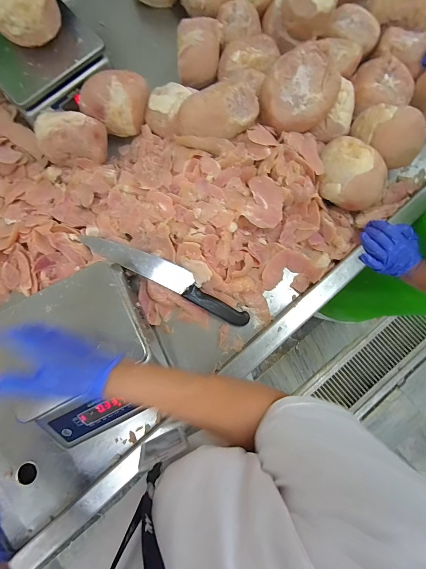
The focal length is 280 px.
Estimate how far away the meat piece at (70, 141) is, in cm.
59.6
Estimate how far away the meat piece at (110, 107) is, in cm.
61.4
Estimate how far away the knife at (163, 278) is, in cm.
56.6
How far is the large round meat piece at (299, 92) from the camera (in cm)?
54.9
